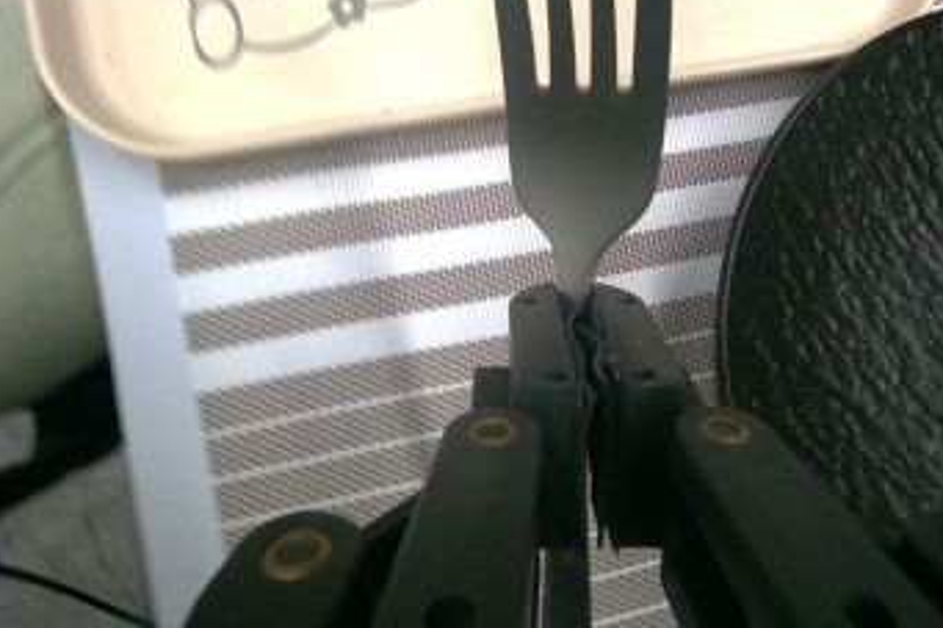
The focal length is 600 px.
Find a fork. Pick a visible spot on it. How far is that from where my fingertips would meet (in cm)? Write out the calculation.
Where the fingertips would meet: pixel (566, 331), depth ≈ 11.2 cm
Fork: pixel (582, 131), depth ≈ 10.3 cm
Forward = object depth − fingertip depth = 10.3 − 11.2 = -0.9 cm
Right of the fingertips ≈ 0.2 cm
Down from the fingertips ≈ -3.5 cm
Total distance = √(forward² + right² + down²) = √((-0.9)² + 0.2² + (-3.5)²) = 3.6 cm
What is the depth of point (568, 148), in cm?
10.3
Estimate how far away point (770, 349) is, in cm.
17.0
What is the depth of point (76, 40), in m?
0.163
